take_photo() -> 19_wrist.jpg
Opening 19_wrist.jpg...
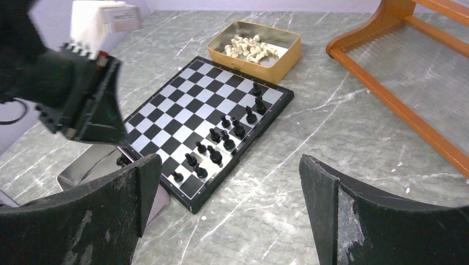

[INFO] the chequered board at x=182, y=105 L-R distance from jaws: 11.4 cm to the left
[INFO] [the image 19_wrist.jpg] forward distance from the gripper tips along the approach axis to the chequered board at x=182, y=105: 28.5 cm
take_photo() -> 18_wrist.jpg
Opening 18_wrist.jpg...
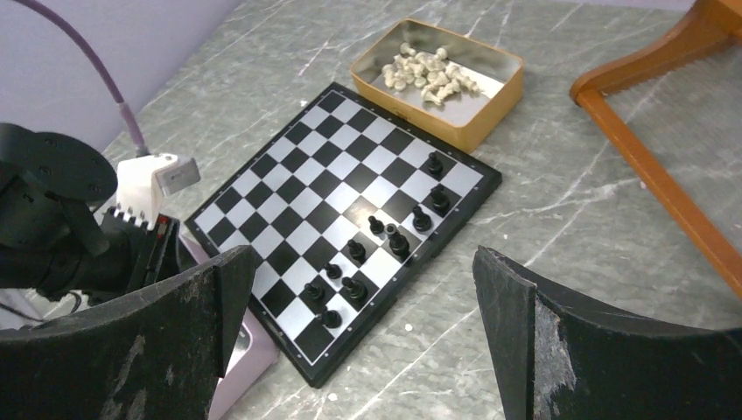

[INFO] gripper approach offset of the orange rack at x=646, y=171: 16.7 cm
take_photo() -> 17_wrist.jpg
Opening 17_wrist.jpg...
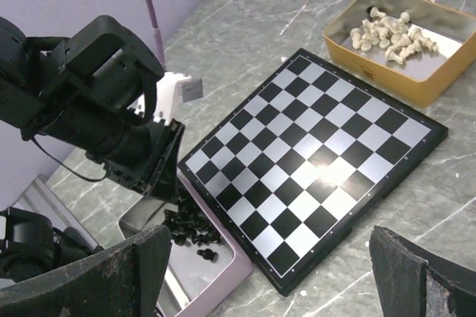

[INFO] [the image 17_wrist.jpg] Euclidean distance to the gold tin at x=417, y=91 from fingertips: 36.6 cm
